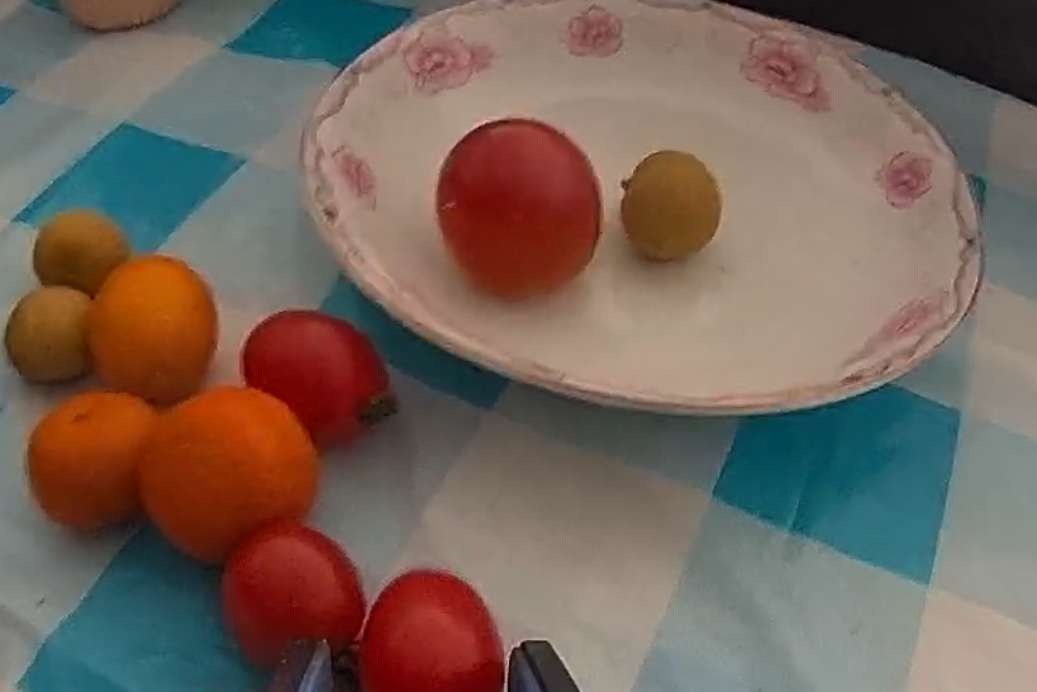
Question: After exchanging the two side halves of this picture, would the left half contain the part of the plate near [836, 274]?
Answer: Yes.

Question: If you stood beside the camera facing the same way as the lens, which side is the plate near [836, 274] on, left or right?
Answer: Right.

